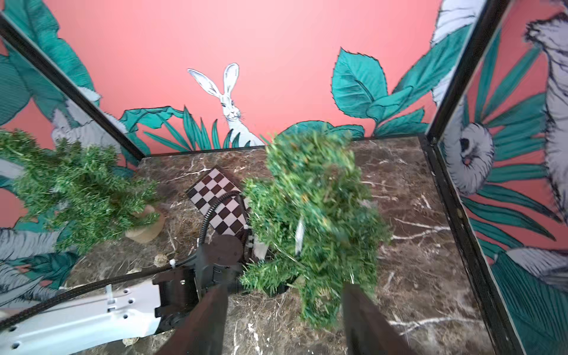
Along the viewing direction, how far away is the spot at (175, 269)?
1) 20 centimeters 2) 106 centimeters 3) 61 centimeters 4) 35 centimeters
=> 4) 35 centimeters
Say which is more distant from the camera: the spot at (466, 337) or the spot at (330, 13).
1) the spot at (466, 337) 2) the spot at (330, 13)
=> 2) the spot at (330, 13)
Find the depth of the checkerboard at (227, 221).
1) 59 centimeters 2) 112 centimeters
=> 1) 59 centimeters
